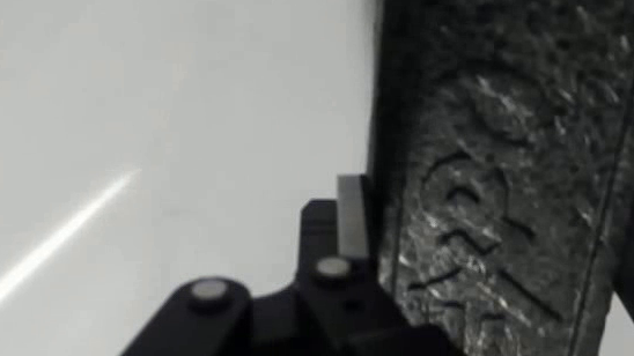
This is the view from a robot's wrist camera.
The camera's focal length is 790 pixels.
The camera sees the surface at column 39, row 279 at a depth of 25cm.
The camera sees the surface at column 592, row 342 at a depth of 16cm.
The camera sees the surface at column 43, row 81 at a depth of 21cm.
